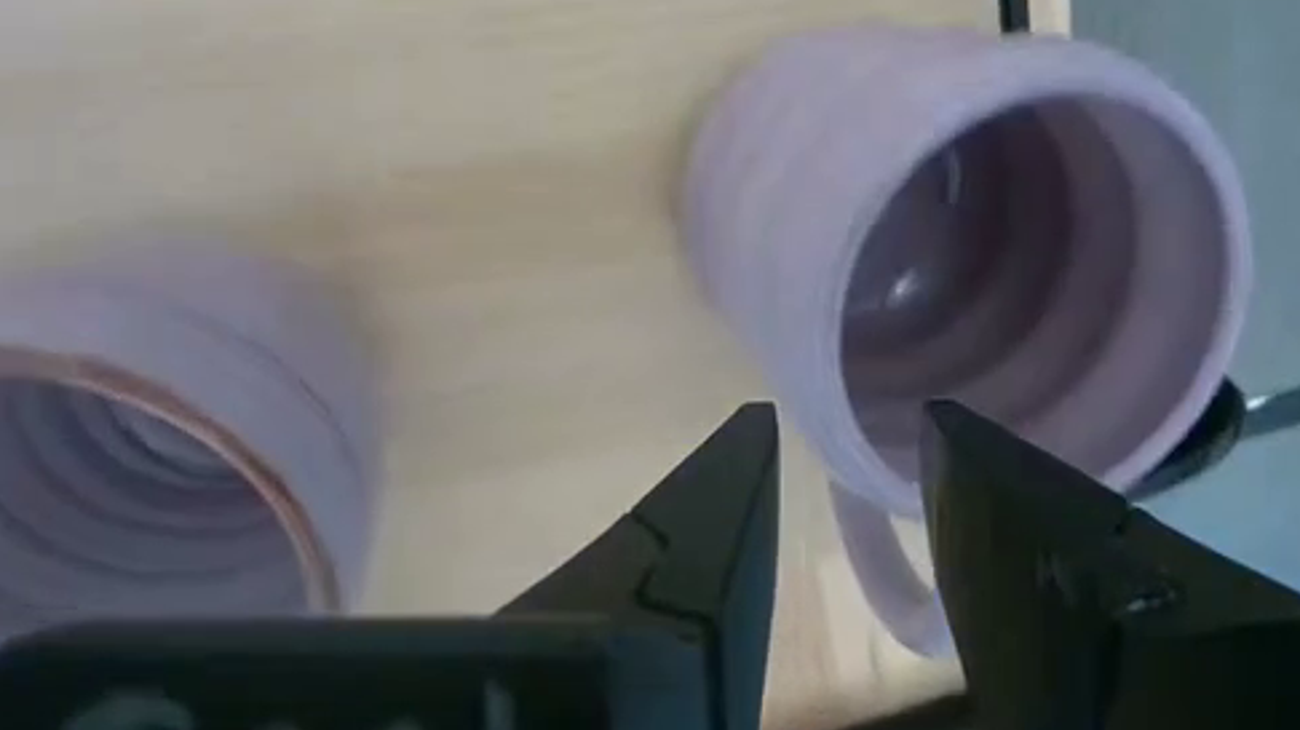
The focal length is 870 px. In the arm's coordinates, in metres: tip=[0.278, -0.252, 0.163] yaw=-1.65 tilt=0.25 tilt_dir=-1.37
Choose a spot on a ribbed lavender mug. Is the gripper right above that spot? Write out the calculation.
Ribbed lavender mug: at (140, 397)
Going straight down, the gripper lands at: (699, 229)
Error right in the image ~ -0.089 m
Error up in the image ~ 0.003 m
Image right, in the arm's axes = (cos(yaw), sin(yaw)) = (cos(-1.65), sin(-1.65)) = (-0.079, -0.997)
Image up, in the arm's axes = (-sin(yaw), cos(yaw)) = (0.997, -0.079)
Move = error right * image right + error up * image up = -0.089 * (-0.079, -0.997) + 0.003 * (0.997, -0.079) = (0.010, 0.088) m
Goal = tip + move = (0.278, -0.252) + (0.010, 0.088) = (0.288, -0.164) m
Distance to move = sqrt(0.010**2 + 0.088**2) = 0.089 m
Lined up (within 0.02 m)? 0.089 >= 0.02, so no
